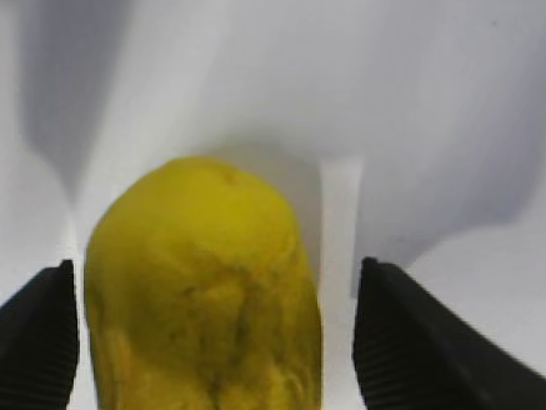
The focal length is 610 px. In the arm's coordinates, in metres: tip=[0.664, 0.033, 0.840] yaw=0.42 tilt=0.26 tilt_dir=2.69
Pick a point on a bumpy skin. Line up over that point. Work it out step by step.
Bumpy skin: pixel (205, 333)
Where the gripper would land: (213, 307)
Offset right in the image ≈ 0.001 m
Offset up in the image ≈ 0.002 m
Image right, in the arm's axes = (cos(yaw), sin(yaw)) = (cos(0.42), sin(0.42)) = (0.913, 0.408)
Image up, in the arm's axes = (-sin(yaw), cos(yaw)) = (-0.408, 0.913)
Move = offset right × image right + offset up × image up = 0.001 × (0.913, 0.408) + 0.002 × (-0.408, 0.913) = (0.000, 0.002) m
New position = tip + move = (0.664, 0.033) + (0.000, 0.002) = (0.664, 0.035) m
Distance to move = √(0.000² + 0.002²) = 0.002 m
Lined up already (within 0.02 m)? 0.002 < 0.02, so yes
